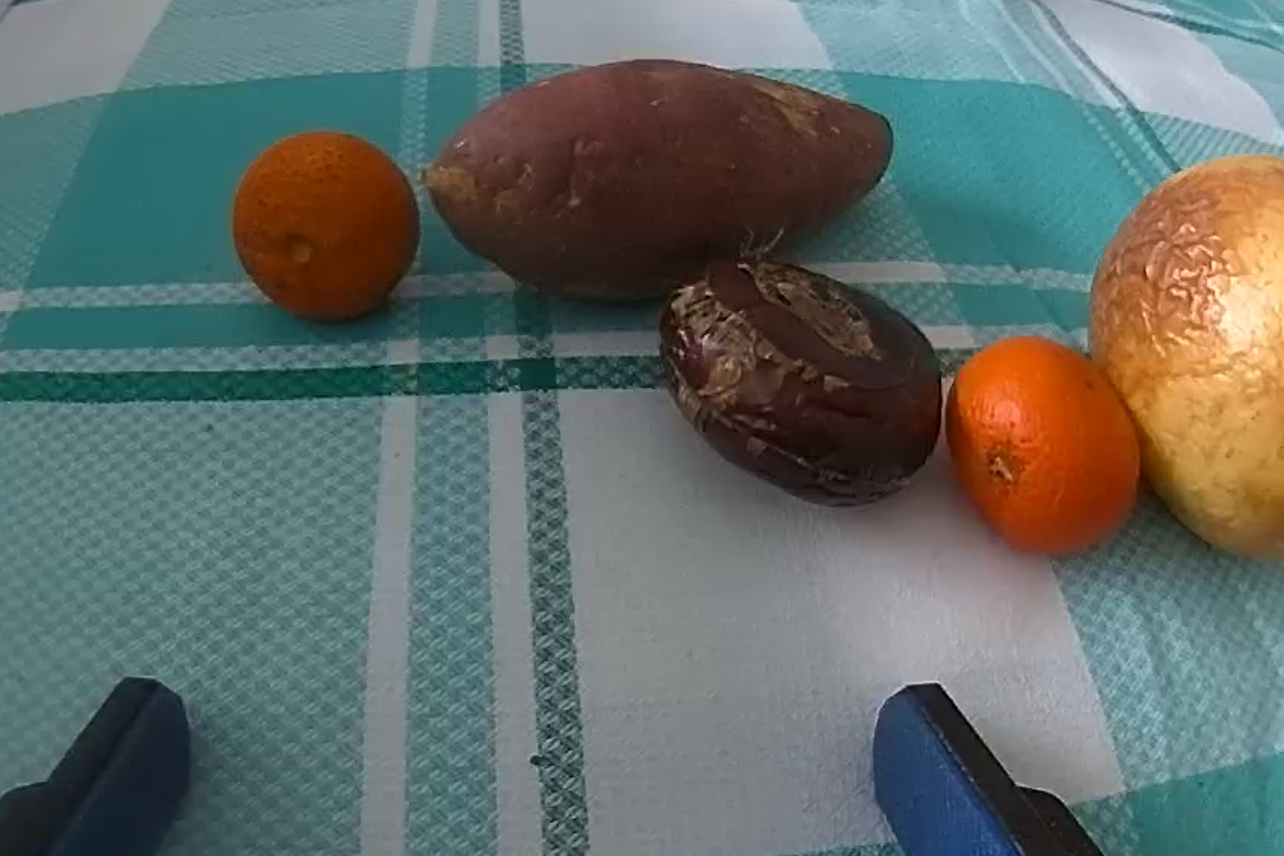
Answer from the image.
Query: If the hand sits mid-frame, which side of it, left or right, has more room to spare because of the yellow pear at <1263, 357>?
1: right
2: left
Result: 2
Query: From the camera, which is not to the left of the other, the dark wrinkled fruit at <798, 382> or the yellow pear at <1263, 357>?
1: the yellow pear
2: the dark wrinkled fruit
Result: 1
